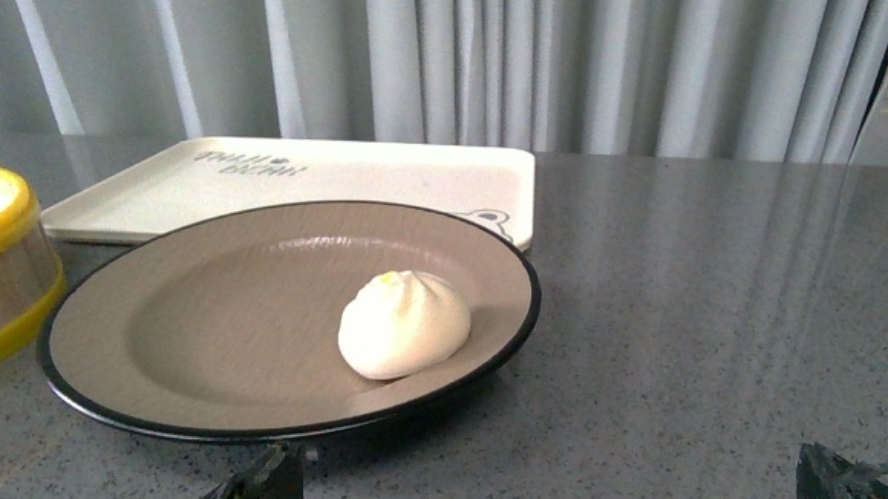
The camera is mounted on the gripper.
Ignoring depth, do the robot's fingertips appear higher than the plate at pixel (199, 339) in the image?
no

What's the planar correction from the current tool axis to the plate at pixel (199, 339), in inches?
left 5.9 inches / down 3.4 inches

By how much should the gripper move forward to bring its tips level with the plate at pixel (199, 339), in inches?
approx. 7.1 inches

